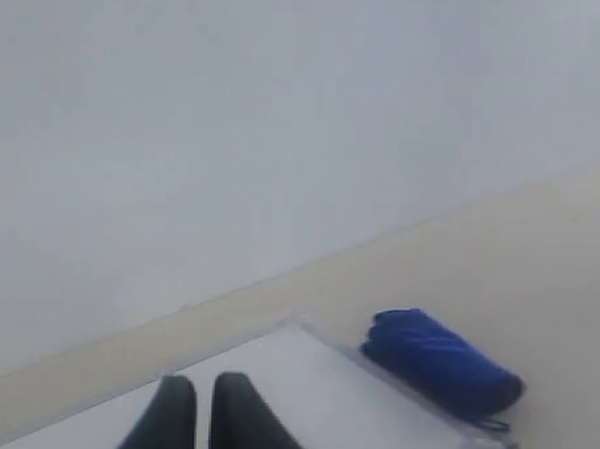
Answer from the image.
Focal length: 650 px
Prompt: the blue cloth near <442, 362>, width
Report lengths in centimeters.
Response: 7.0 cm.

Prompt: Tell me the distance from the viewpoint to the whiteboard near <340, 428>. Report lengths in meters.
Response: 0.610 m.

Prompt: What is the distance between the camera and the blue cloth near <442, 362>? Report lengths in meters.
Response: 0.639 m.

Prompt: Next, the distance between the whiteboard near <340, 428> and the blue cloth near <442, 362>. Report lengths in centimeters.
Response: 12.3 cm.

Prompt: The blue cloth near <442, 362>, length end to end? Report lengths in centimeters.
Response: 16.1 cm.

